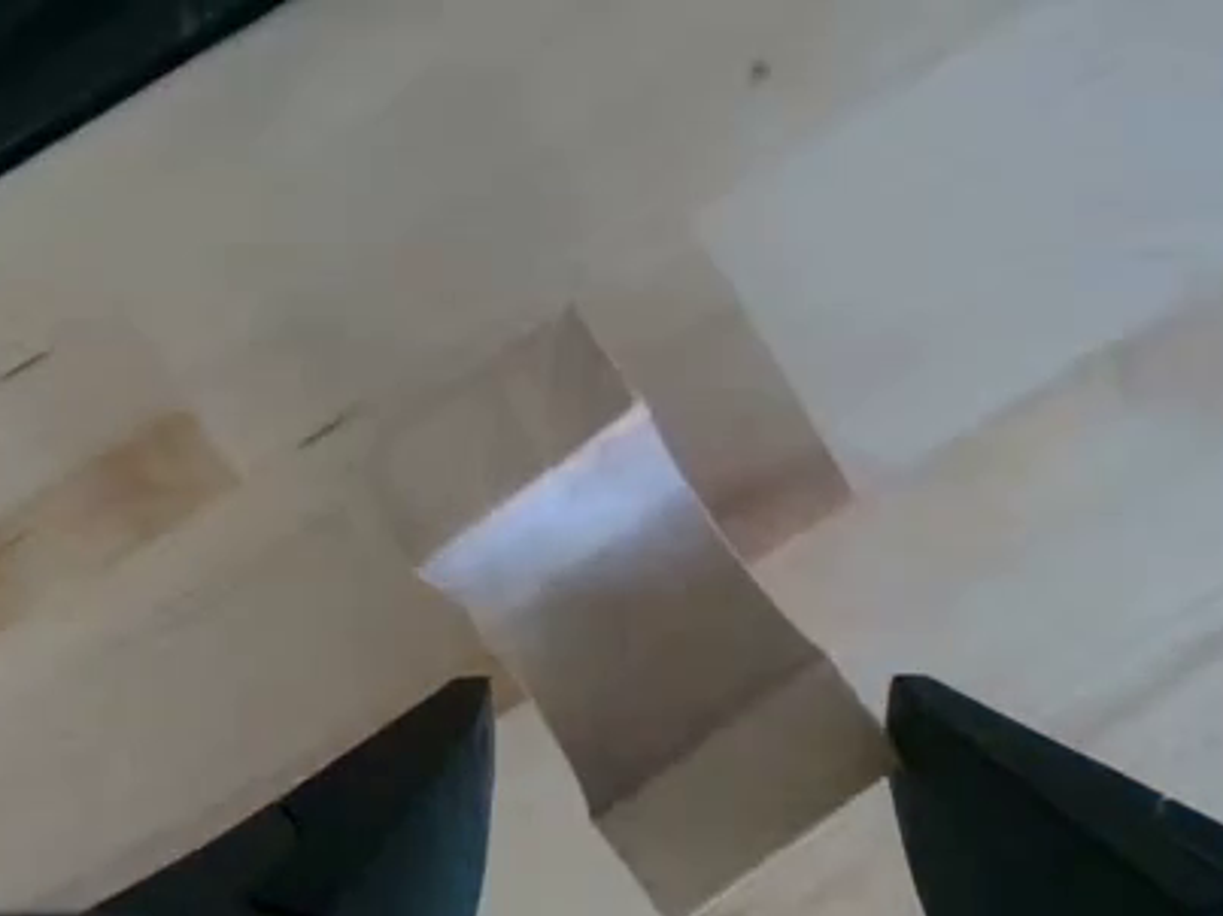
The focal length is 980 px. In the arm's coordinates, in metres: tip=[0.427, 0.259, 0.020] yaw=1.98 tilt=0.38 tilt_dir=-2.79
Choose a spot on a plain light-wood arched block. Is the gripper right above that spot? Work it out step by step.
Plain light-wood arched block: pixel (650, 656)
Going straight down, the gripper lands at: (701, 715)
Offset right in the picture: about -0.006 m
Offset up in the picture: about 0.007 m
Picture right, in the arm's axes = (cos(yaw), sin(yaw)) = (cos(1.98), sin(1.98)) = (-0.398, 0.917)
Picture up, in the arm's axes = (-sin(yaw), cos(yaw)) = (-0.917, -0.398)
Move = offset right * picture right + offset up * picture up = -0.006 * (-0.398, 0.917) + 0.007 * (-0.917, -0.398) = (-0.004, -0.008) m
Goal = tip + move = (0.427, 0.259) + (-0.004, -0.008) = (0.423, 0.251) m
Length of the move = sqrt((-0.004)^2 + (-0.008)^2) = 0.009 m
Lined up (within 0.02 m)? 0.009 < 0.02, so yes
